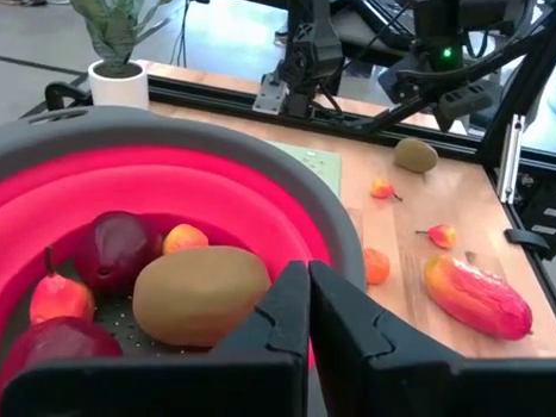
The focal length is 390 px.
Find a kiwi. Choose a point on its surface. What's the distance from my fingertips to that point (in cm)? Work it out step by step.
Where the fingertips would meet: at (304, 273), depth ≈ 11.0 cm
Kiwi: at (201, 294), depth ≈ 17.5 cm
Ahead = object depth - fingertip depth = 17.5 - 11.0 = 6.5 cm
Right of the fingertips ≈ -4.0 cm
Down from the fingertips ≈ 2.1 cm
Straight-line distance = sqrt(ahead^2 + right^2 + down^2) = sqrt(6.5^2 + (-4.0)^2 + 2.1^2) = 7.9 cm
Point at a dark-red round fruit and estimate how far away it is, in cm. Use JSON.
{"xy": [117, 246], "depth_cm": 20.6}
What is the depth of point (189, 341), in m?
0.176
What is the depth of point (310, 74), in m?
0.665
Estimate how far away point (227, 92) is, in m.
0.763
